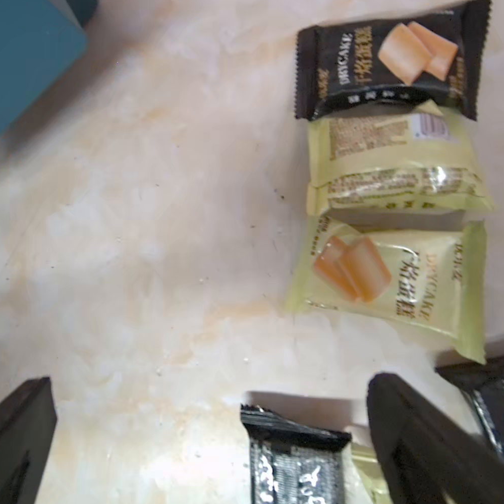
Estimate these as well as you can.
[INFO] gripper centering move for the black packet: right: 0.041 meters, then down: 0.084 meters
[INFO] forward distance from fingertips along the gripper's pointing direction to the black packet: 0.029 meters
